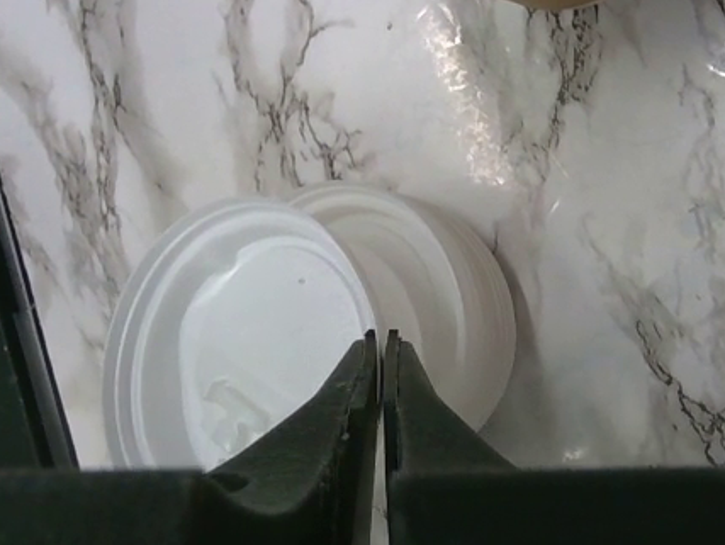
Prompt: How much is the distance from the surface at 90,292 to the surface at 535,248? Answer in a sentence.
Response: It's about 22.6 cm.

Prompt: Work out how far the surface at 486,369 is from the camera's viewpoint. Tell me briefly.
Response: Looks like 20.3 cm.

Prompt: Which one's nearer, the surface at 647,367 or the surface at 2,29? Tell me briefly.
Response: the surface at 647,367

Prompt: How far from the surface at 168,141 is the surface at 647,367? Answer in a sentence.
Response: They're about 21.5 cm apart.

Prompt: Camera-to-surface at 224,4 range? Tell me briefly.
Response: Estimated at 27.1 cm.

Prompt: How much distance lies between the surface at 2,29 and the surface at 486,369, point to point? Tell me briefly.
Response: 30.6 cm

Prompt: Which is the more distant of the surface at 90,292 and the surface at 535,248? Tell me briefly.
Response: Probably the surface at 90,292.

